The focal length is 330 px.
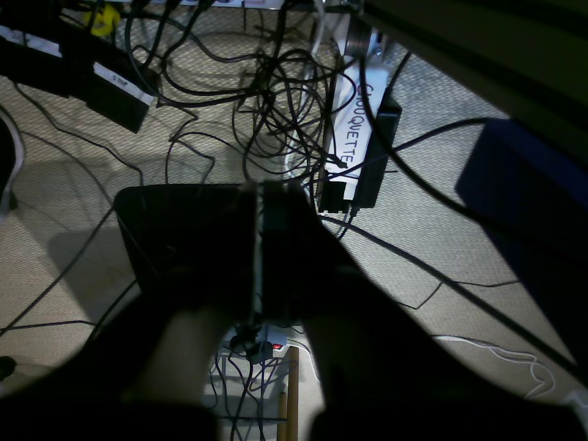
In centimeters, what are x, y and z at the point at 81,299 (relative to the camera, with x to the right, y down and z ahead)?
(-59.9, 22.4, 89.5)

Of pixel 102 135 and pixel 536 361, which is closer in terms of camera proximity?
pixel 102 135

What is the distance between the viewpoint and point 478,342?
112.3 centimetres

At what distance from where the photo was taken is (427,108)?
657 millimetres

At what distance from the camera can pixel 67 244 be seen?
80.0 centimetres

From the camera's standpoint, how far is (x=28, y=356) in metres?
1.006

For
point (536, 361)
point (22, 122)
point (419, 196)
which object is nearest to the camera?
point (22, 122)

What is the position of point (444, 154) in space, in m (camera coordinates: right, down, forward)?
(0.317, -0.139, 0.726)

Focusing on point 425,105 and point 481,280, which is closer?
point 425,105

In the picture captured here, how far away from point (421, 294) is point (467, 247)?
192 mm

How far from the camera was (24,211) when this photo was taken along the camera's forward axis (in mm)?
736

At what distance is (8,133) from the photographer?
0.586 m

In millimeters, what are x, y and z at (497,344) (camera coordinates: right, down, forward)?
(664, 407, 1127)

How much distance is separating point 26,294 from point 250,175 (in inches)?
29.66

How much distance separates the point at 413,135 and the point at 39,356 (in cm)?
126.3

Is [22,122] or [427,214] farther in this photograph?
[427,214]

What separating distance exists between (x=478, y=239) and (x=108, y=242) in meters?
0.931

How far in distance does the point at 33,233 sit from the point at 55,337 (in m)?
0.383

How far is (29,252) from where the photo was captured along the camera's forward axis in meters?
0.808

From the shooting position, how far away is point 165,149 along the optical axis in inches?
26.47

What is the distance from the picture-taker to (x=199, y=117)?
25.16 inches

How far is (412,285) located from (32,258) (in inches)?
40.51

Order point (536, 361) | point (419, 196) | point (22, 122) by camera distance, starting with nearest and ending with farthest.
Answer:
point (22, 122) < point (419, 196) < point (536, 361)
